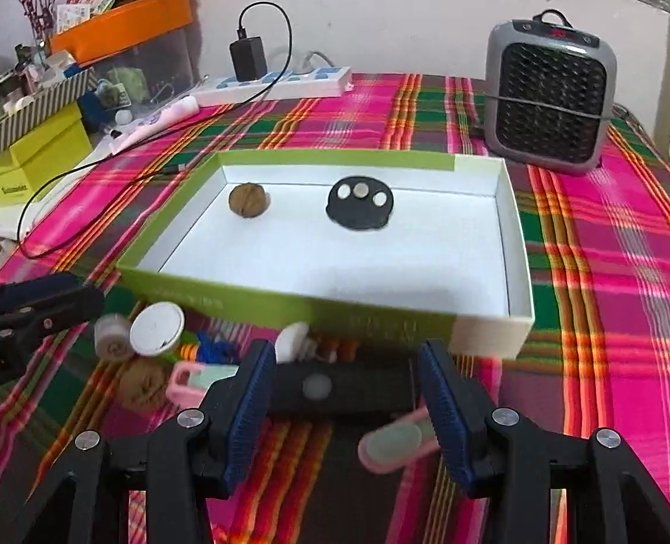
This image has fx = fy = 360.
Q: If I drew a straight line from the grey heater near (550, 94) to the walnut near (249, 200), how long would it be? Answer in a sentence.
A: I'd say 26.0 cm.
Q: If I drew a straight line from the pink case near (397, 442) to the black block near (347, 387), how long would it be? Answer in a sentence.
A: I'd say 3.3 cm.
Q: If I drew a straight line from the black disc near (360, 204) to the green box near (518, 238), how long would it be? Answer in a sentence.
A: I'd say 10.9 cm.
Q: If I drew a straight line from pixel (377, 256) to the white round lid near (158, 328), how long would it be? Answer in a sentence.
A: I'd say 14.0 cm.
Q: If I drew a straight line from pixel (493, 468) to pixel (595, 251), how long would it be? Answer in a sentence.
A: I'd say 21.8 cm.
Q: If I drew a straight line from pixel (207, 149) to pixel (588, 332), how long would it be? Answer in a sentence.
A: I'd say 40.3 cm.
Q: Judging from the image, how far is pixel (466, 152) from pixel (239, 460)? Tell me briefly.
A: Approximately 31.7 cm.
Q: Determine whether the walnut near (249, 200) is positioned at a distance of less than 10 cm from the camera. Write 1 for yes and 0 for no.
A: 0
